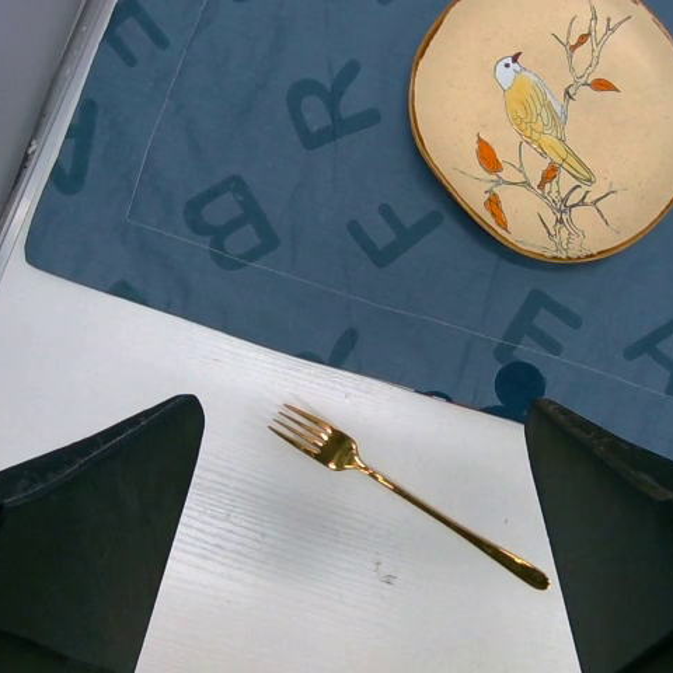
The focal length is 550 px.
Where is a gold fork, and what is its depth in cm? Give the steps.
Position in the image: (316, 438)
Opposite edges: (279, 414), (546, 586)
Apparent size = √((546 − 279)² + (586 − 414)²) = 318 px
Actual size ≈ 21.0 cm
Depth = focal length × actual size ÷ apparent size = 550 × 21.0 ÷ 318 = 36.3 cm
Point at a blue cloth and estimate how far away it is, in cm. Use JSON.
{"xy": [241, 188], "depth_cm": 34.8}
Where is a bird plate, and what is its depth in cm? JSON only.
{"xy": [555, 112], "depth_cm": 37.2}
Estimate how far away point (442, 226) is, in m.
0.363
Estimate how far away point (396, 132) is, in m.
0.363
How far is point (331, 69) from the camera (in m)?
0.360
